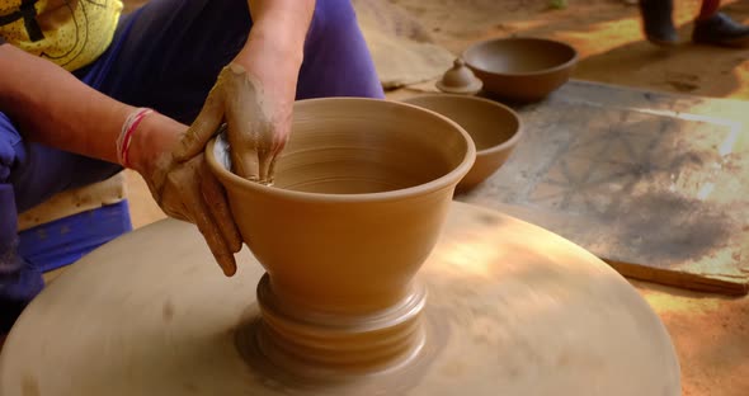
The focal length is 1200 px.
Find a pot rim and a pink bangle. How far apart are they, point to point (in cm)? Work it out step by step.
Pot rim: at (364, 196), depth ≈ 101.8 cm
Pink bangle: at (128, 133), depth ≈ 123.0 cm
Offset in the image plane ≈ 25.3 cm
Depth offset = 123.0 - 101.8 = 21.2 cm
Distance = √(offset in the image plane² + depth offset²) = √(25.3² + 21.2²) = 33.0 cm
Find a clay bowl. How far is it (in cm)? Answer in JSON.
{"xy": [349, 202], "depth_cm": 101.6}
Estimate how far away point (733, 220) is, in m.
1.841
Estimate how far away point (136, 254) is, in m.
1.298
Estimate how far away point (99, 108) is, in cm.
126.3
